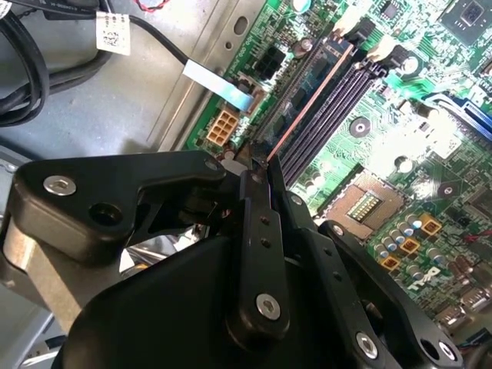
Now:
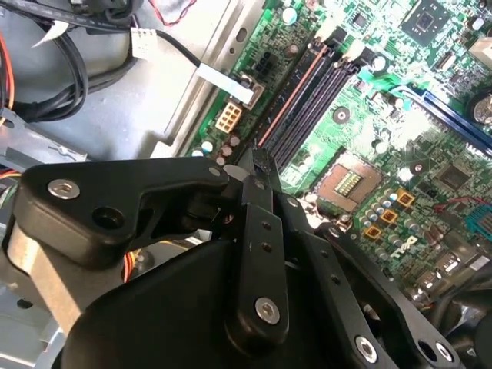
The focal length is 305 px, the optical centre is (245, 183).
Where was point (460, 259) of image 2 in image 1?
[489, 295]
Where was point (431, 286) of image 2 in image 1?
[454, 322]
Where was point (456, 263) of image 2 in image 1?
[484, 299]
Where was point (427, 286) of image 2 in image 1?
[449, 322]
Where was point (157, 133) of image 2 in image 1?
[138, 142]
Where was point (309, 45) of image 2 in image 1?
[325, 40]
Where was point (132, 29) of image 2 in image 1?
[98, 14]
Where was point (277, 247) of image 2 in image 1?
on the gripper
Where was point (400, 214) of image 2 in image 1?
[422, 242]
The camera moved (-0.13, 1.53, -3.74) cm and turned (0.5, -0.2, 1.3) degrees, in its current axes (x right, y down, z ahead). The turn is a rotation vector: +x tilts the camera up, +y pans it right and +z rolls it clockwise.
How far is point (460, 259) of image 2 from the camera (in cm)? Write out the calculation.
Match in image 1: (489, 295)
Lens distortion: small
With the camera's turn undone = (489, 295) rotated by (-0.5, 0.2, -1.3) degrees = (494, 293)
Parallax in x = 494 - 460 = 34 px
Pixels from centre = 494 - 245 = 249 px
Depth = (focal length * move right - pixels from centre * move ahead) / parallax = (305 * (-0.13) - 249 * (-3.74)) / 34 = (-39.65 - (-931.26)) / 34 = 891.61 / 34 = 26.2 cm
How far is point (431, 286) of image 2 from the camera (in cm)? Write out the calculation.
Match in image 1: (454, 322)
Lens distortion: small
With the camera's turn undone = (454, 322) rotated by (-0.5, 0.2, -1.3) degrees = (460, 321)
Parallax in y = 321 - 286 = 35 px
Pixels from centre = 321 - 183 = 138 px
Depth = (focal length * move down - pixels from centre * move ahead) / parallax = (305 * 1.53 - 138 * (-3.74)) / 35 = (466.65 - (-516.12)) / 35 = 982.77 / 35 = 28.1 cm
